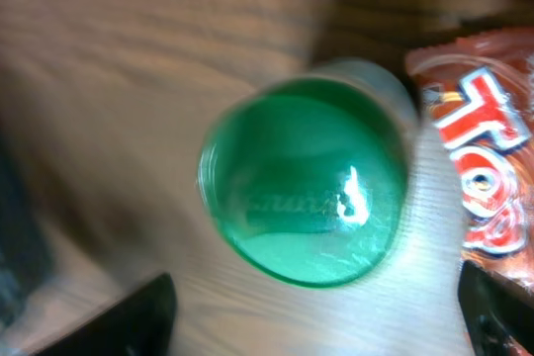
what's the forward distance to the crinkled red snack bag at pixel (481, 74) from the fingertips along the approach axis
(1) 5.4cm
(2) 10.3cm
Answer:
1
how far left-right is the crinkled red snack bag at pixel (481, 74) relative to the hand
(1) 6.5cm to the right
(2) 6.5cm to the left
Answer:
1
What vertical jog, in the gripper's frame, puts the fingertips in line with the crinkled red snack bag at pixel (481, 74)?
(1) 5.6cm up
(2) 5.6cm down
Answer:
1
